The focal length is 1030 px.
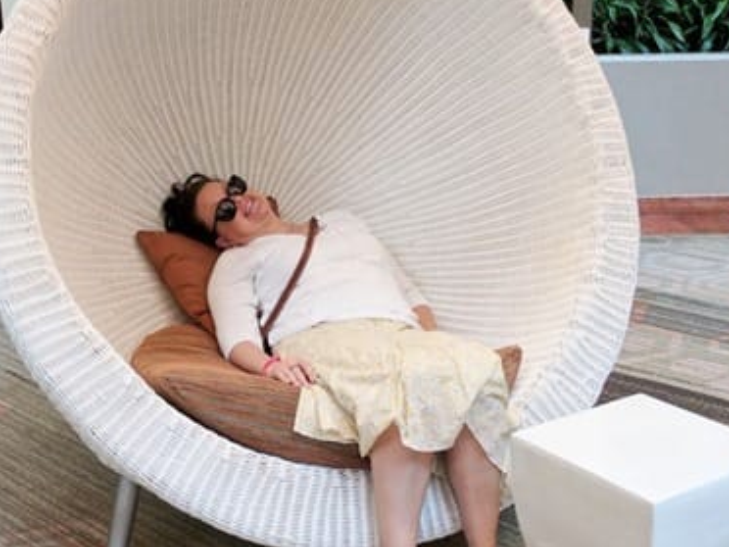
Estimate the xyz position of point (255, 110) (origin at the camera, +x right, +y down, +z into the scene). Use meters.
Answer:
(-0.25, -0.37, 2.34)

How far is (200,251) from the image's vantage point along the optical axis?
7.08ft

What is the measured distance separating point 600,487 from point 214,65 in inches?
53.1

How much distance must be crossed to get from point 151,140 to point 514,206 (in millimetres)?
776

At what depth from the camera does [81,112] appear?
77.7 inches

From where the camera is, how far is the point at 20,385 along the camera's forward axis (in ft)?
9.00

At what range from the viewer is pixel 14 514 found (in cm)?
207

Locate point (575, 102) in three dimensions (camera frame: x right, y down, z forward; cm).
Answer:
(40, -32, 199)

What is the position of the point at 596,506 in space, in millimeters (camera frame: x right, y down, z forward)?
(304, 305, 1354)

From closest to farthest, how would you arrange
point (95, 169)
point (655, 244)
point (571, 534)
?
point (571, 534)
point (95, 169)
point (655, 244)

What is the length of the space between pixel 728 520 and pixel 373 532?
574 millimetres

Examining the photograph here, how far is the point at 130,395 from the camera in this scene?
1574mm

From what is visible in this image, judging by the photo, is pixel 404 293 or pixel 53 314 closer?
pixel 53 314

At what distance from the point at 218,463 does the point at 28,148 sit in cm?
59

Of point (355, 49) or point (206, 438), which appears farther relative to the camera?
point (355, 49)

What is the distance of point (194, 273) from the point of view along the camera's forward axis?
2.11m

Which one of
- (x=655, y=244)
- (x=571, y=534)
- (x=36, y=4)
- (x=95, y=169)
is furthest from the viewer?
(x=655, y=244)

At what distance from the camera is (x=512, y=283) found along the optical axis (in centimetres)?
205

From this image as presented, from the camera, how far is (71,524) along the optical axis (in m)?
2.03

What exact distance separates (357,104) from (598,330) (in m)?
0.82

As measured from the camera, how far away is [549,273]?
1974mm

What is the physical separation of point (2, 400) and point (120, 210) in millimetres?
822

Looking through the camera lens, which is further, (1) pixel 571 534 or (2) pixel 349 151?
(2) pixel 349 151
